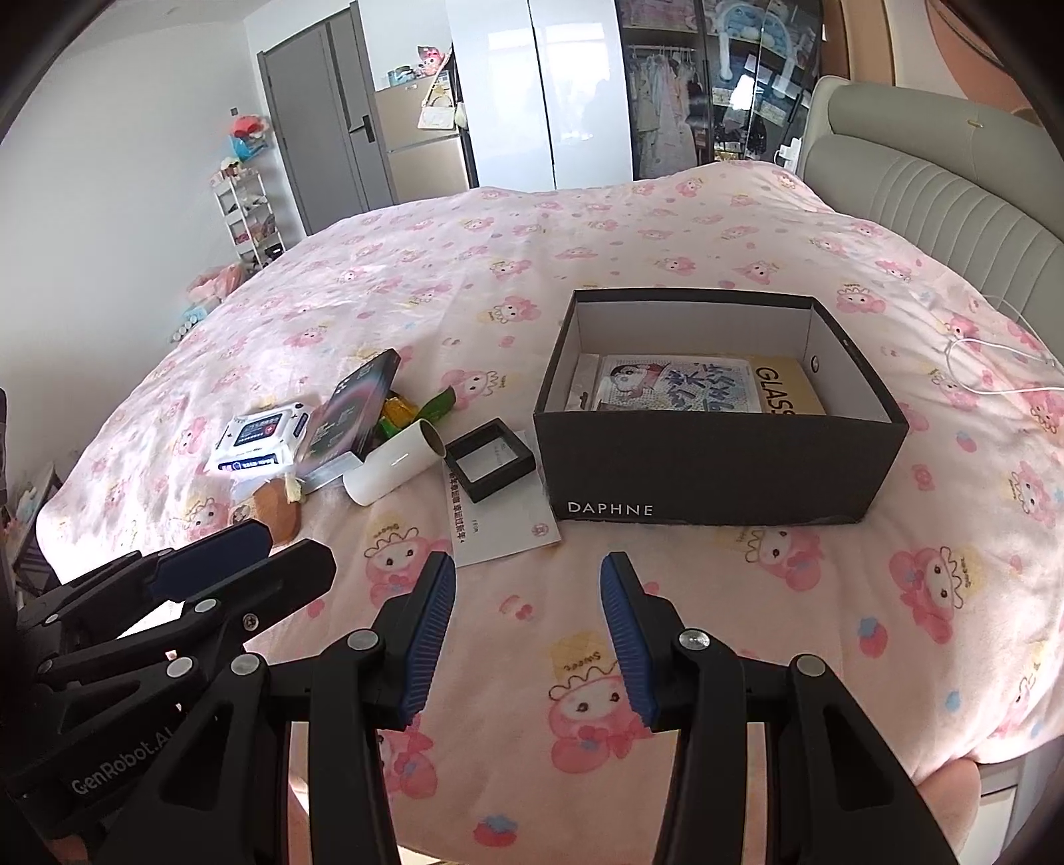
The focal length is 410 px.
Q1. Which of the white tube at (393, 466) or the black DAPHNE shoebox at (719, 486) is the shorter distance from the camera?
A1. the black DAPHNE shoebox

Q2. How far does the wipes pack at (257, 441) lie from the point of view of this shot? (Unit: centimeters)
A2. around 42.6cm

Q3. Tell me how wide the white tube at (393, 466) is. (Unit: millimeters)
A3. around 42mm

